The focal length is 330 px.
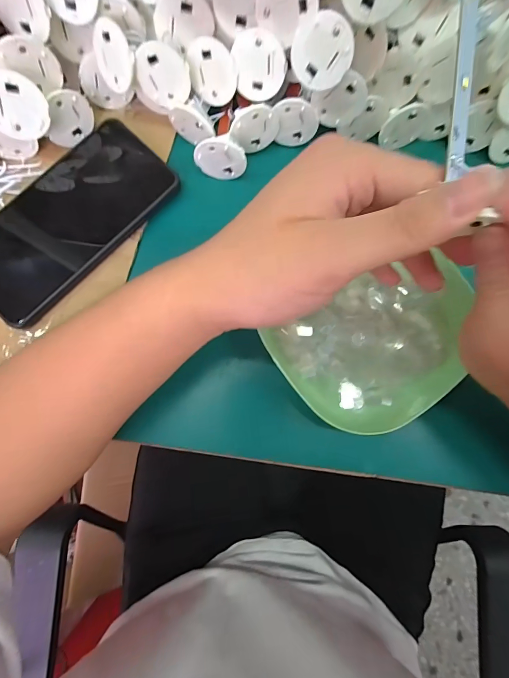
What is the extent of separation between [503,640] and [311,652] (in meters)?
0.263

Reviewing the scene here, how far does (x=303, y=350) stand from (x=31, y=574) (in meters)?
0.383

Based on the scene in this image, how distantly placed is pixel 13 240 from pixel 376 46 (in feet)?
2.607

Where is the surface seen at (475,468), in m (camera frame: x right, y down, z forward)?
(0.170, 0.100, 0.256)

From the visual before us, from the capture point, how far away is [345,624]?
0.307m

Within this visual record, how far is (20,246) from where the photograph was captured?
0.748 metres

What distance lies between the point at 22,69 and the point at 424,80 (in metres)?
0.277

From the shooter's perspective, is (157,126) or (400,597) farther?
(400,597)

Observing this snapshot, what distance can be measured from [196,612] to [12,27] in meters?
0.465

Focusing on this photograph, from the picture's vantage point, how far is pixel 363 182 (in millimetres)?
127

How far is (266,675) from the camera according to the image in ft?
0.808

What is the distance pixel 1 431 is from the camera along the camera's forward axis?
0.592 feet

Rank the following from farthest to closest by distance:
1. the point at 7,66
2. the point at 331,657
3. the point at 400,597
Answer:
1. the point at 400,597
2. the point at 331,657
3. the point at 7,66

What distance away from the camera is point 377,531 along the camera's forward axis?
1.563 feet

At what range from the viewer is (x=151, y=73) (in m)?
0.232

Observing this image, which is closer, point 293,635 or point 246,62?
point 246,62

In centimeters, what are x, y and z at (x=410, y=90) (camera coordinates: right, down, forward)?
(11.5, -18.3, 24.5)

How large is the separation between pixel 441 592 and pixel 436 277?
110.9cm

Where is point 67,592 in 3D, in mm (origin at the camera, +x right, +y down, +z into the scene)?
(-336, 455, 596)

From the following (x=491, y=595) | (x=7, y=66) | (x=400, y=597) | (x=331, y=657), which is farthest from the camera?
(x=400, y=597)

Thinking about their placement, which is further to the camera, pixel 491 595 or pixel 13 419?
pixel 491 595

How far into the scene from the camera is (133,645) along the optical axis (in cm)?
25.3

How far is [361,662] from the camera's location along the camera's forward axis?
261 millimetres
